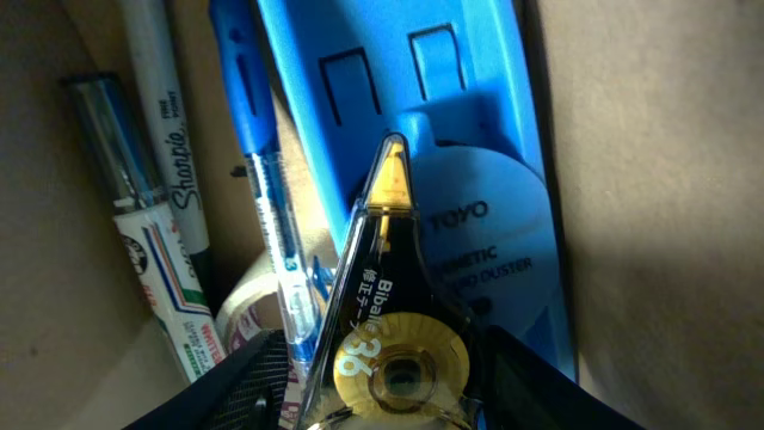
[INFO] the pen located at x=171, y=131 alignment move from the gripper axis (meters): left by 0.066; up by 0.044
[INFO] forward distance from the jaw tips along the gripper's axis to the pen located at x=171, y=131 (meters): 0.049
